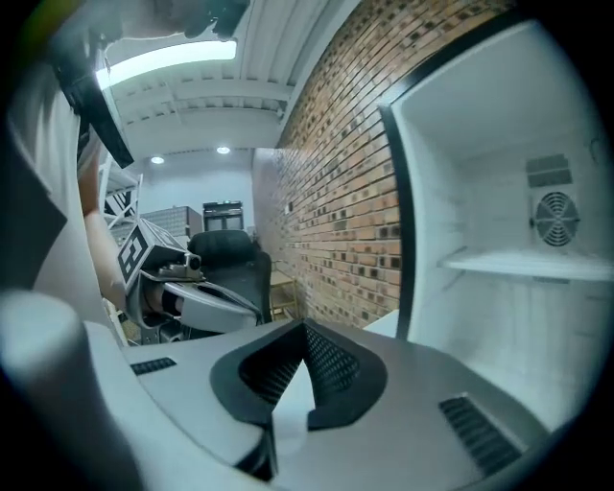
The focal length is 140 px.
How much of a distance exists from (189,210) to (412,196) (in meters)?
2.89

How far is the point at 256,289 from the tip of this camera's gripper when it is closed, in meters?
0.70

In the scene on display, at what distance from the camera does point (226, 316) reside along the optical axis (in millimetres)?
118

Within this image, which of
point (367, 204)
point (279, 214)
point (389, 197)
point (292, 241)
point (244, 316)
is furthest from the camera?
point (279, 214)

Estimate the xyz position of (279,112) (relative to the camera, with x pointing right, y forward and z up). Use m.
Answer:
(-0.338, 1.436, 1.685)

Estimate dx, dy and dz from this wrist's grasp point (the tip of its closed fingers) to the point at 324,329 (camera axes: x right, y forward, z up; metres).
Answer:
(0.020, -0.017, -0.005)

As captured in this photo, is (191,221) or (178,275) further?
(191,221)

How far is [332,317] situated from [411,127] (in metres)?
1.08

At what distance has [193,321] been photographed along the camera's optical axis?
10.7cm

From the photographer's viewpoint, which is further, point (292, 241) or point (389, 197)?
point (292, 241)

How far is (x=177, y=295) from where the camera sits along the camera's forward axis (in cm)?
11.0

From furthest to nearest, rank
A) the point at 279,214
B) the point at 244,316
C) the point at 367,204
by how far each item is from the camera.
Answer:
the point at 279,214 > the point at 367,204 > the point at 244,316

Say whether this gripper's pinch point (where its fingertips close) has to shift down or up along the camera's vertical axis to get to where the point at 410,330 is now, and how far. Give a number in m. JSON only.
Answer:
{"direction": "down", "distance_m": 0.054}

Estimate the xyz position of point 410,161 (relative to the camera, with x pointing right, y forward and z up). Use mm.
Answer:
(116, 127, 93)

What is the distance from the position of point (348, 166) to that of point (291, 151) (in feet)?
3.16

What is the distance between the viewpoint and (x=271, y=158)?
6.987 feet

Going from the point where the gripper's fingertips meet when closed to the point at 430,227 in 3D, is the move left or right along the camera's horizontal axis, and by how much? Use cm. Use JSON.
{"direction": "right", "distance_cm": 14.6}

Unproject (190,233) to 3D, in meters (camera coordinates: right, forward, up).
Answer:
(-1.895, 1.979, 0.181)

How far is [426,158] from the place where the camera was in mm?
130

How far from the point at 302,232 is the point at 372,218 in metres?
0.78

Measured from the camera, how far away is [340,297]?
0.86 meters

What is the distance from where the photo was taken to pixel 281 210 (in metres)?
1.86

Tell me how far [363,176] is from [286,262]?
1.49 m

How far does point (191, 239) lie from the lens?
1.955ft

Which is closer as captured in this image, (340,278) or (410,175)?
(410,175)

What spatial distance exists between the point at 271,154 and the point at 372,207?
87.65 inches

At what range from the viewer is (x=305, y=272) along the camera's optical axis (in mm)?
1331
